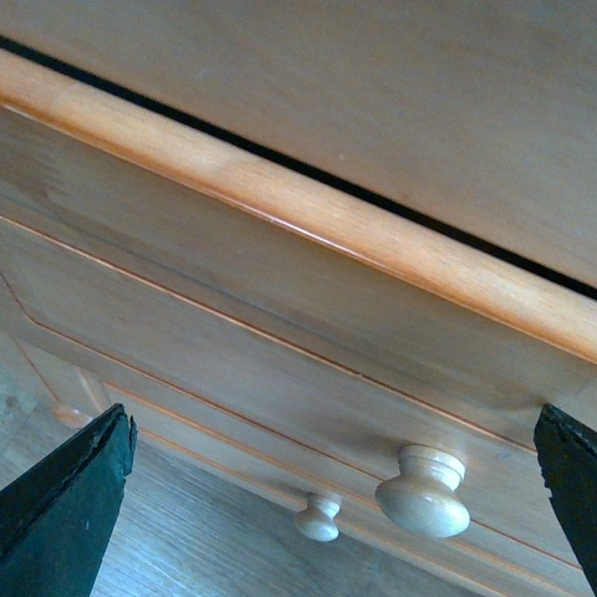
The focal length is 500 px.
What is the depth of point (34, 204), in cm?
10.2
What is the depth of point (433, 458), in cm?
12.7
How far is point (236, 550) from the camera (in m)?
0.420
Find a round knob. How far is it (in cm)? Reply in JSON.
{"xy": [422, 491], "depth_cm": 12.1}
